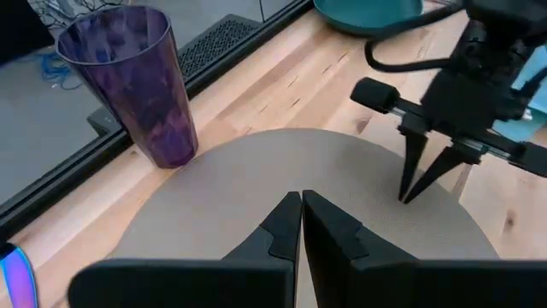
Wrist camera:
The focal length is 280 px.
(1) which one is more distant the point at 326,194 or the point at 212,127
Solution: The point at 212,127.
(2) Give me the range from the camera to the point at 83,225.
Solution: 29.5 centimeters.
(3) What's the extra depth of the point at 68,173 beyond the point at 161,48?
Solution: 9.5 centimeters.
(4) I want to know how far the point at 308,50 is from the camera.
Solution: 46.9 centimeters.
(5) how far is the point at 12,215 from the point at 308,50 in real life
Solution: 44.9 centimeters.
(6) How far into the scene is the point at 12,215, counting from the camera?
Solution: 28.7 centimeters.
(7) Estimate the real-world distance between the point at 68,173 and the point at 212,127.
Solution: 17.3 centimeters.
